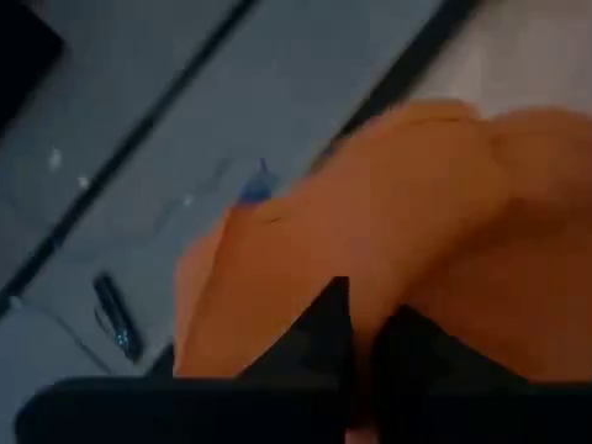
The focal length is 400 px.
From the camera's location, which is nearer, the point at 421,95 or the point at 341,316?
the point at 341,316

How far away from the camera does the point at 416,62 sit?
329 millimetres

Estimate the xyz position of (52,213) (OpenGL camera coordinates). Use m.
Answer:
(-0.236, 0.008, -0.395)

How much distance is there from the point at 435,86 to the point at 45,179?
1.254ft

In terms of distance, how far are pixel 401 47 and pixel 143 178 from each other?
0.258 m

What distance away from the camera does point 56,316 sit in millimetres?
364

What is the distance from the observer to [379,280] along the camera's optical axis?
90 mm

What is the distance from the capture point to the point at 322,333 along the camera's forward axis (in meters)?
0.072

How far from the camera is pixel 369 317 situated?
82mm

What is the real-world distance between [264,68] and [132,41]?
0.169 metres

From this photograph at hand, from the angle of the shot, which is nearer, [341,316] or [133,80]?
[341,316]

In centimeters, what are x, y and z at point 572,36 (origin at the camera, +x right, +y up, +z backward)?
(21.5, 14.4, -29.9)

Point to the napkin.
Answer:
(323, 267)

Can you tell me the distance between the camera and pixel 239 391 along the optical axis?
3.4 centimetres

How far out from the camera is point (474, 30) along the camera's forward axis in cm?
32.4

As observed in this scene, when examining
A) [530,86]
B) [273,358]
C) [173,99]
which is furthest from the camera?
[173,99]

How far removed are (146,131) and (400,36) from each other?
0.823ft

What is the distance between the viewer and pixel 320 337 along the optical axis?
0.070 m
